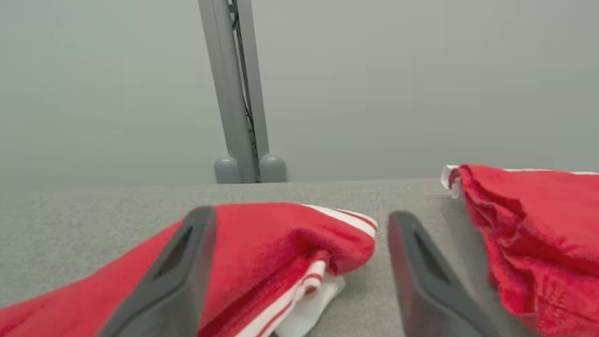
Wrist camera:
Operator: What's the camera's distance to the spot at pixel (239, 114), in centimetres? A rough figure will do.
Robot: 62 cm.
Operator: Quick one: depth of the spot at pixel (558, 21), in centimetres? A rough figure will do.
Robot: 52 cm.
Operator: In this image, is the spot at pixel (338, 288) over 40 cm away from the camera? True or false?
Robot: False.
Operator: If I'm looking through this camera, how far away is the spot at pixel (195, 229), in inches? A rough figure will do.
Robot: 4 in.
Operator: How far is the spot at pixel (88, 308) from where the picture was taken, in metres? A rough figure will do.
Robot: 0.19 m.
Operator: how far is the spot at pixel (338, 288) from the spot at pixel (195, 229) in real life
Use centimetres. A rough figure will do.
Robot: 15 cm.
